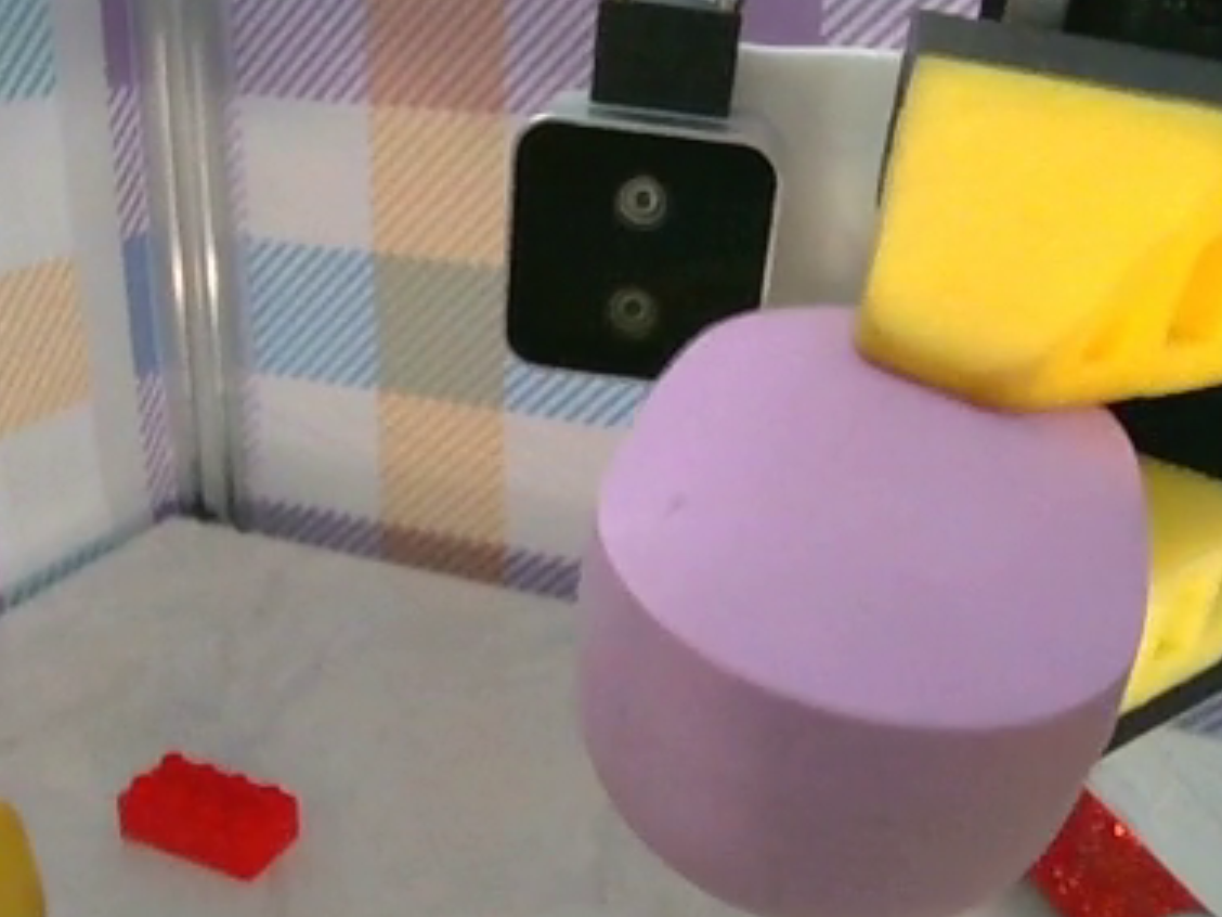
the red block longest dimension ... 7.1 cm.
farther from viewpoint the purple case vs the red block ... The red block.
